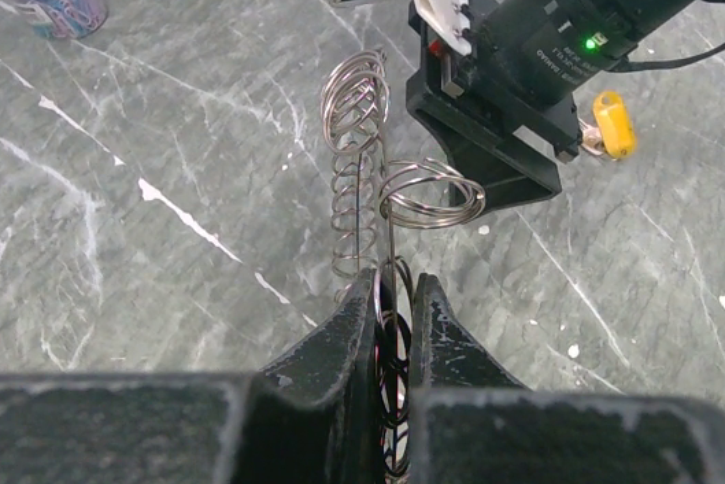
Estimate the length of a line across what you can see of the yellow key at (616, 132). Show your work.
Physical size ~ 4.9 cm
Endpoints: (603, 92), (625, 157)
Size in the image = sqrt((625 - 603)**2 + (157 - 92)**2) = 69 px
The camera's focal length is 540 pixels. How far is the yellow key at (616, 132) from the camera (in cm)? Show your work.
Distance = focal length * physical size / size in the image = 540 * 4.9 / 69 = 38.3 cm
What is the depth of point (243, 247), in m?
0.345
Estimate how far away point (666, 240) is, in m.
0.356
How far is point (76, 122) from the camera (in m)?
0.388
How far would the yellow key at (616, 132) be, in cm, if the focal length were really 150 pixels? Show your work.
Distance = focal length * physical size / size in the image = 150 * 4.9 / 69 = 10.7 cm
